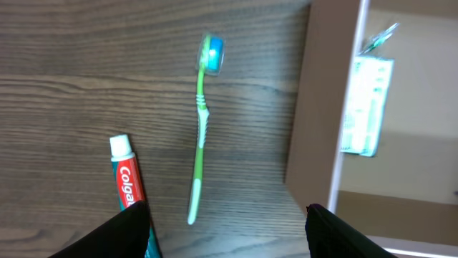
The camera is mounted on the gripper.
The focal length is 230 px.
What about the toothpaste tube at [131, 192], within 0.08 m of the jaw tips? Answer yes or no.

No.

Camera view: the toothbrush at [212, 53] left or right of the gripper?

Left.

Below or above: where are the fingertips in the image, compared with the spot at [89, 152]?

Below.

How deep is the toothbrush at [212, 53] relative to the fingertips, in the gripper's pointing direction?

155 mm.

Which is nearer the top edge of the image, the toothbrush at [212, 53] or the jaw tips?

The toothbrush at [212, 53].

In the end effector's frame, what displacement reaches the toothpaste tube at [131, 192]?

Left 94 mm, down 80 mm, forward 103 mm.

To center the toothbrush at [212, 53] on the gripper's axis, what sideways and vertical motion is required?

Left 16 mm, up 41 mm.

